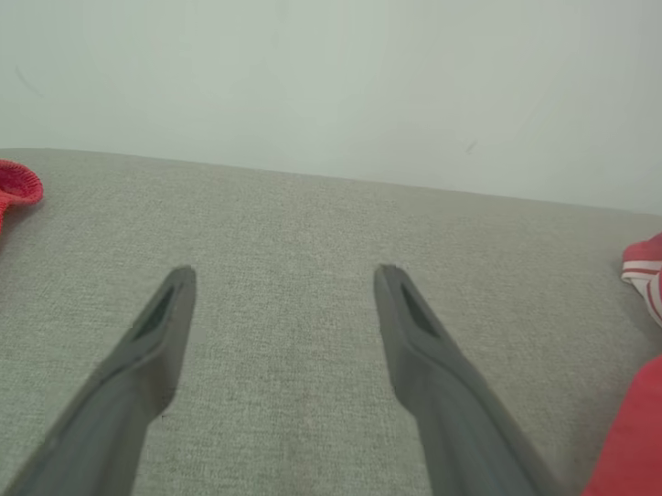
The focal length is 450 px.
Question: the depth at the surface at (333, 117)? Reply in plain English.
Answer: The picture puts the surface at (333, 117) at a depth of 595 mm.

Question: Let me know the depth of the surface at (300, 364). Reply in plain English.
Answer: The surface at (300, 364) appears at a camera distance of 221 mm.

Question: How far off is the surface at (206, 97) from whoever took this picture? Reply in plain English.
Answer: Measured from the camera, the surface at (206, 97) is 570 mm away.

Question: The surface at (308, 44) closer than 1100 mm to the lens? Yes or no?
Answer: Yes

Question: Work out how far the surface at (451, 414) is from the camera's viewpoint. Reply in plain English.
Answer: From the viewpoint of this photo, the surface at (451, 414) is 72 mm away.

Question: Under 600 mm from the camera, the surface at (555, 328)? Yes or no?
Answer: Yes

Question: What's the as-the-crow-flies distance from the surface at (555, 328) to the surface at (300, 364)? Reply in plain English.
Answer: Measured in 3D, the distance from the surface at (555, 328) to the surface at (300, 364) is 159 mm.

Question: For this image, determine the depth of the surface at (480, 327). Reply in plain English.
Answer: From the viewpoint of this photo, the surface at (480, 327) is 265 mm away.

